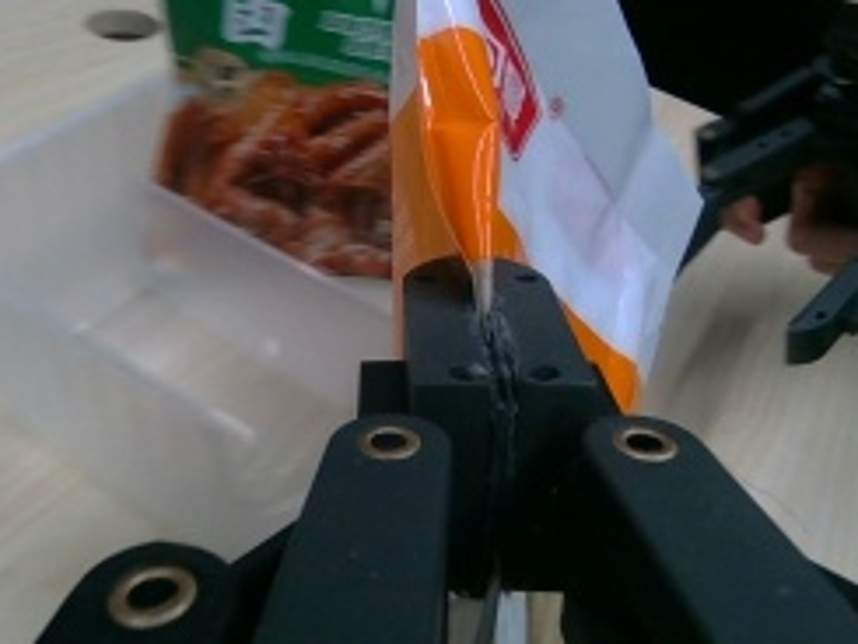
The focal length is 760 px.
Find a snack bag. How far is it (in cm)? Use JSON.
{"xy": [541, 176], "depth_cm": 15.0}
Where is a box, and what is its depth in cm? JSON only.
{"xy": [176, 348], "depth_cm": 31.7}
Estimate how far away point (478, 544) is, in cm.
8.2
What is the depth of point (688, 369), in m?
0.37
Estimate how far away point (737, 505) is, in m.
0.06
